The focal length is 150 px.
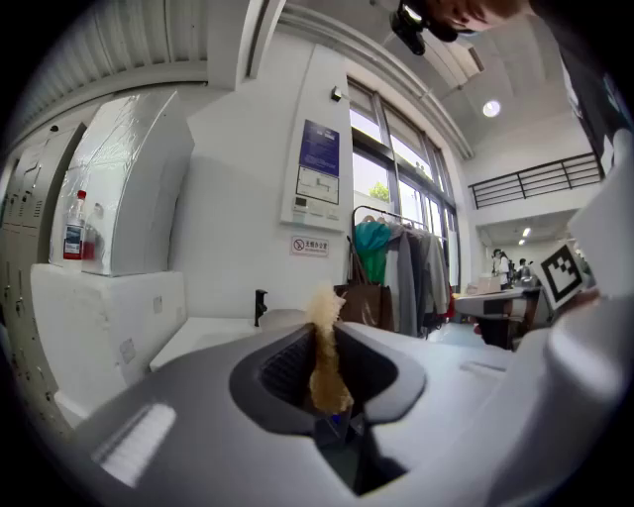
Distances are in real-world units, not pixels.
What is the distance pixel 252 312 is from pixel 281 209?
59.1 centimetres

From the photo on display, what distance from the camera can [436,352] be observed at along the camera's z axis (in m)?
0.051

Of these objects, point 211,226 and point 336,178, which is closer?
point 211,226

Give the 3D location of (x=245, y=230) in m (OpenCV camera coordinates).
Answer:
(-0.397, -0.118, 0.750)

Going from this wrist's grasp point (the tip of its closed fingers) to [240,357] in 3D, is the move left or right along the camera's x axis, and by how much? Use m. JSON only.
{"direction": "left", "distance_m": 0.046}

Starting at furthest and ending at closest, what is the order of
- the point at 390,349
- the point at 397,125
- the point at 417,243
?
the point at 397,125 → the point at 417,243 → the point at 390,349

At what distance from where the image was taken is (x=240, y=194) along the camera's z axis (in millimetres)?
741

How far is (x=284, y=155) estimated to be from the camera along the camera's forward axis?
859 millimetres

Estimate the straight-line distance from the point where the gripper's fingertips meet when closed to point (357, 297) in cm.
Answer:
73.3

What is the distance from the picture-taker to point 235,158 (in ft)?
2.393

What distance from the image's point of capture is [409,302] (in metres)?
0.736

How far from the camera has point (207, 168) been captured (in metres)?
0.660

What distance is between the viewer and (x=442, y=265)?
964 millimetres

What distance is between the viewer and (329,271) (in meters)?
0.954

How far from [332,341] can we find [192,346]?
0.570 m

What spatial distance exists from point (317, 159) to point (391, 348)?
110.5 cm

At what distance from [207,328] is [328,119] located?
1.640m

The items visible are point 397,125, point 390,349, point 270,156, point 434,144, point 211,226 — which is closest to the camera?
point 390,349

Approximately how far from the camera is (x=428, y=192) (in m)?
2.268

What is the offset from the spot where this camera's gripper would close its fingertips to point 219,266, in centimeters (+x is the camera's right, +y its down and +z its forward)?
(-51.6, 2.2, 56.8)

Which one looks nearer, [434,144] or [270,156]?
[270,156]

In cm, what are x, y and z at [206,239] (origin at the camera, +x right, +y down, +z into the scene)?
(-57.2, -6.6, 65.5)

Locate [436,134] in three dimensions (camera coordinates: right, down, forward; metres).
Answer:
(3.087, -3.116, 2.695)

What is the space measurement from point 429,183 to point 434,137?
7.435ft

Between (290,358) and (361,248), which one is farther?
(361,248)

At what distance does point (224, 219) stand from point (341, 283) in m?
0.799

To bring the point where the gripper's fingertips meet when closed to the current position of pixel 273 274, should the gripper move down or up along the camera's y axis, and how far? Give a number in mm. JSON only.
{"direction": "down", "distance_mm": 73}
